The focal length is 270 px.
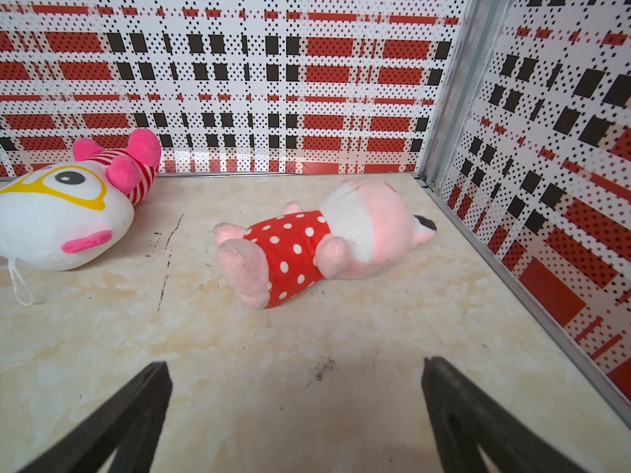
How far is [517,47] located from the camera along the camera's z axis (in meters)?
0.330

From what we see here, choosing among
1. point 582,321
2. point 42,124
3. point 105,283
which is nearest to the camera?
point 105,283

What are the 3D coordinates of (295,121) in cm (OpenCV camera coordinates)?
(-3.6, -18.1, 44.5)

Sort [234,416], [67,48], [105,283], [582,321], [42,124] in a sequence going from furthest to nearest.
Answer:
[42,124], [67,48], [582,321], [105,283], [234,416]

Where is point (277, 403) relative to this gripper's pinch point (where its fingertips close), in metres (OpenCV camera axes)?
(-0.020, 0.064, 0.097)

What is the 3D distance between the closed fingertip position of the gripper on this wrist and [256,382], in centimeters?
12.5

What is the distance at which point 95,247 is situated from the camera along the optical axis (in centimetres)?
23.9

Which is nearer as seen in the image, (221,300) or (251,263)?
(251,263)

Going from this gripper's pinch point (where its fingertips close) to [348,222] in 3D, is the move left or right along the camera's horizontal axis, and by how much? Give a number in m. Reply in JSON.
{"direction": "right", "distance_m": 0.037}

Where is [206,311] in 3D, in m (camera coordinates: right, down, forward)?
(-0.104, 0.066, 0.243)

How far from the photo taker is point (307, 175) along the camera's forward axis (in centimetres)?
50.0

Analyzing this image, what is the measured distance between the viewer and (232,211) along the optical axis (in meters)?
0.380

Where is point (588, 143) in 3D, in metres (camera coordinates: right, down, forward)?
(0.250, -0.080, 0.268)

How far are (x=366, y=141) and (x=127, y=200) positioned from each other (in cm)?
38.1

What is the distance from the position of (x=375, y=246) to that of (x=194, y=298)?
180 millimetres

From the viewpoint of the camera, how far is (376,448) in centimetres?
18.1

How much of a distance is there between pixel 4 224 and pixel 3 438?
14.9cm

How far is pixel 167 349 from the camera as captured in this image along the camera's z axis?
0.212 meters

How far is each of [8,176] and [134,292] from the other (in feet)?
1.331

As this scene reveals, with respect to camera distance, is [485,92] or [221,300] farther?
[485,92]

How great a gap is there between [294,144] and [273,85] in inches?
3.68

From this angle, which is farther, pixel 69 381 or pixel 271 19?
pixel 271 19

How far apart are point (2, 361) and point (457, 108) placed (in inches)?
22.81

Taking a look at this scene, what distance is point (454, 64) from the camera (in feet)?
1.362

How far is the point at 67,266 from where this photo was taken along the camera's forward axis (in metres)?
0.233

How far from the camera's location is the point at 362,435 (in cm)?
18.5

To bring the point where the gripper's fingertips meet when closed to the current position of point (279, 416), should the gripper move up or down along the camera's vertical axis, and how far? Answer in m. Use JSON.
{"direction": "down", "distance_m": 0.069}
